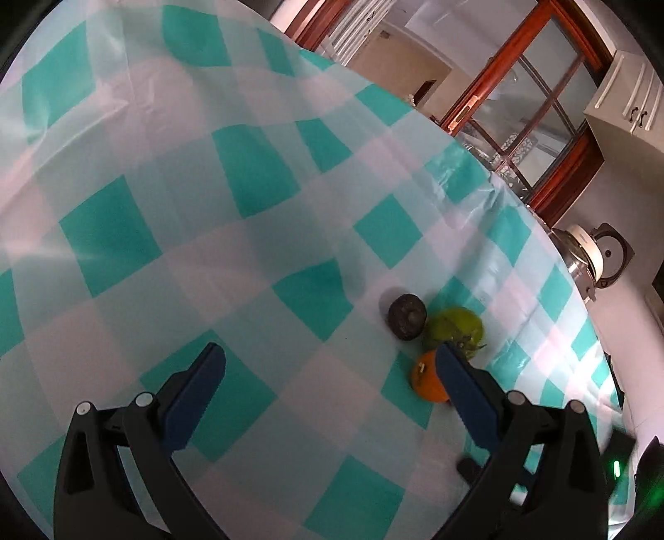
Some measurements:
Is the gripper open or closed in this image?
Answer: It is open.
The surface at column 412, row 82 — depth?
Answer: 322.9 centimeters
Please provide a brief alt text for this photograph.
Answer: A robotic gripper is positioned above a checkered tablecloth on which three small round items rest close together.
Report the depth value at the surface at column 324, row 161.
Answer: 23.0 centimeters
Need the farther of the tablecloth at column 249, row 174 and the surface at column 273, row 477 from the camera.
Answer: the tablecloth at column 249, row 174
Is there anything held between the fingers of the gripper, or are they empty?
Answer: The fingers of the gripper are empty.
